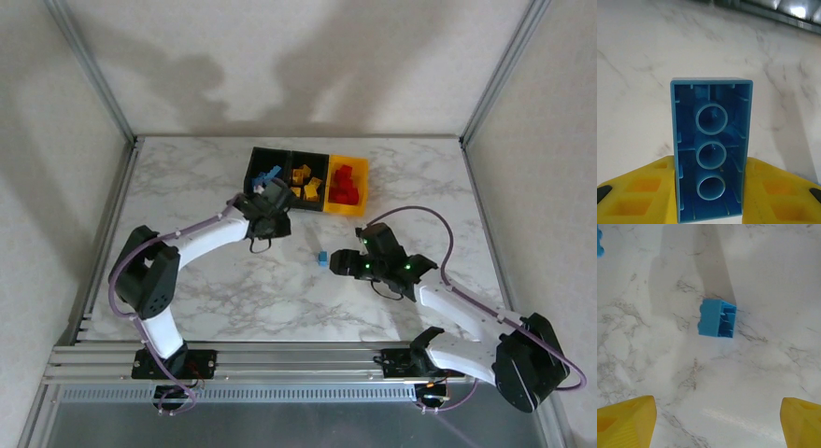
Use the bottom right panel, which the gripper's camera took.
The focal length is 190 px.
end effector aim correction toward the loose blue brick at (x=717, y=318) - Left 0.1cm, up 1.6cm.
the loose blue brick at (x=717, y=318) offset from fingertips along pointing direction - 8.0cm.
